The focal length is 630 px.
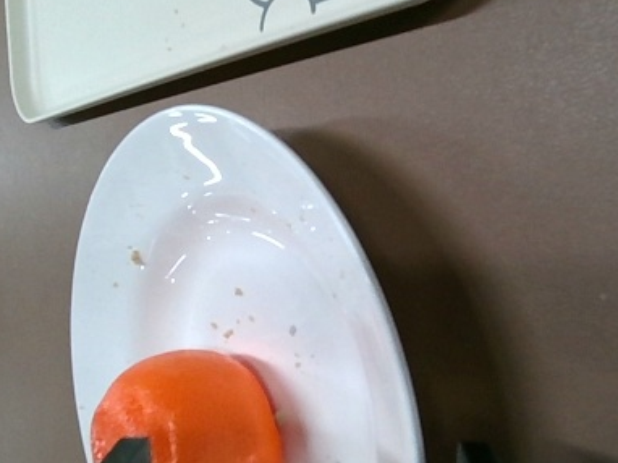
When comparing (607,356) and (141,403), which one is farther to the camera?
(141,403)

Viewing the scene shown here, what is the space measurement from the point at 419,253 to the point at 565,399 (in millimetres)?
59

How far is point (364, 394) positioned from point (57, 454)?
1.089ft

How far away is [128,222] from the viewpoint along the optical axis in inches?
11.05

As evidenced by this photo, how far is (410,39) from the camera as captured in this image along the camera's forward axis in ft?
0.620

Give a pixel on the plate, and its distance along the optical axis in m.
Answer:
(233, 251), 0.258 m

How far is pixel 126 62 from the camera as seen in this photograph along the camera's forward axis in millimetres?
324

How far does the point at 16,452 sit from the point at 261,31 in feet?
1.456

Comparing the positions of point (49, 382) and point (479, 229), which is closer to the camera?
point (479, 229)

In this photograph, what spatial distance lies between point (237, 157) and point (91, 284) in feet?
0.414

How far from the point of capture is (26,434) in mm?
500

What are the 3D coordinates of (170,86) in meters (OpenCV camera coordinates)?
(-0.065, -0.069, 0.301)

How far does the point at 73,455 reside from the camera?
42.8 cm

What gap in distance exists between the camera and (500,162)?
0.551ft

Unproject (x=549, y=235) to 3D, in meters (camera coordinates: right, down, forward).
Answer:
(0.062, 0.001, 0.158)

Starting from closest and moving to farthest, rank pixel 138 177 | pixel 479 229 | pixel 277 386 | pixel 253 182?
pixel 479 229
pixel 253 182
pixel 277 386
pixel 138 177

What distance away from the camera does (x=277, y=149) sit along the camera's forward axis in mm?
187

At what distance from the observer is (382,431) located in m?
0.189
